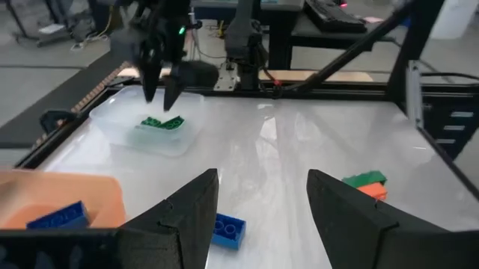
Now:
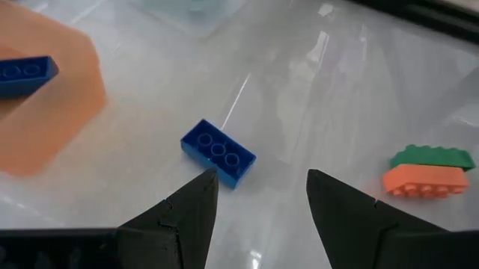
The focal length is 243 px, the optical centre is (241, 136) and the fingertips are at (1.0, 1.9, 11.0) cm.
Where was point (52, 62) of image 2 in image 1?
[83, 204]
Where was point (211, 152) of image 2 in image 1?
[214, 228]
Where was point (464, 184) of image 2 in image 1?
[385, 191]
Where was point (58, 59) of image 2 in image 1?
[86, 201]
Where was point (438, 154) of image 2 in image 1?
[362, 178]
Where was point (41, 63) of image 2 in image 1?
[76, 208]
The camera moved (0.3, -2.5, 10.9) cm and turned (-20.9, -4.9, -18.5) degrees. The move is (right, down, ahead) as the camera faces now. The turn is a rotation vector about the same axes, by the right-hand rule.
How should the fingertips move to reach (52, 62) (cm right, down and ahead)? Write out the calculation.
In image 1: (83, 204)
Lens distortion: small
Without the rotation = (83, 204) rotated by (20.9, 4.9, 18.5) degrees = (112, 66)
Parallax in x = 112 - 52 = 60 px
Pixels from centre = 112 - 241 = -129 px
Depth = (focal length * move right - pixels from centre * move ahead) / parallax = (243 * 0.3 - (-129) * 10.9) / 60 = (72.9 - (-1406.1)) / 60 = 1479 / 60 = 24.6 cm
Right of the camera ≈ -19.5 cm
Down from the camera ≈ -7.7 cm
From the fingertips = (right, down, depth) - fingertips = (-19.5, -7.7, 24.6) - (1.0, 1.9, 11.0) = (-20.5, -9.6, 13.6) cm
Would closing now pinch that exact spot? no
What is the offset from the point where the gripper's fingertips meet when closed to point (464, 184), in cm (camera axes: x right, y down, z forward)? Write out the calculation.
In image 1: (385, 191)
Lens distortion: small
Without the rotation = (385, 191) rotated by (20.9, 4.9, 18.5) degrees = (395, 150)
Parallax in x = 395 - 464 = -69 px
Pixels from centre = 395 - 241 = 154 px
Depth = (focal length * move right - pixels from centre * move ahead) / parallax = (243 * 0.3 - 154 * 10.9) / (-69) = (72.9 - 1678.6) / (-69) = -1605.7 / (-69) = 23.3 cm
Right of the camera ≈ 21.6 cm
Down from the camera ≈ 4.6 cm
From the fingertips = (right, down, depth) - fingertips = (21.6, 4.6, 23.3) - (1.0, 1.9, 11.0) = (20.6, 2.7, 12.3) cm
Would closing now pinch that exact spot? no
